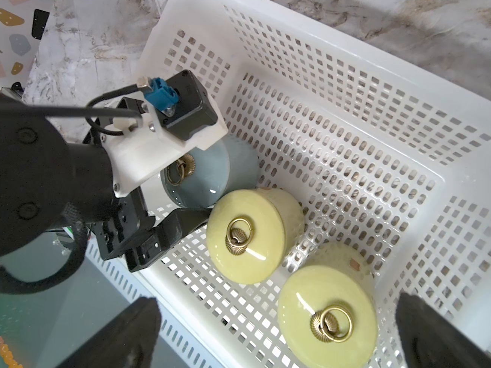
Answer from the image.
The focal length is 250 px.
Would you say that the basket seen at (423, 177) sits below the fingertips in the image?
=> No.
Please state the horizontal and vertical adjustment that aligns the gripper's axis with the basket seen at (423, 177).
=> Right: 14.8cm; down: 4.0cm.
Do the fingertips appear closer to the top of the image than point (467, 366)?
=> Yes.
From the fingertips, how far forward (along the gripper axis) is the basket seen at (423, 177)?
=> Roughly 16.7cm.
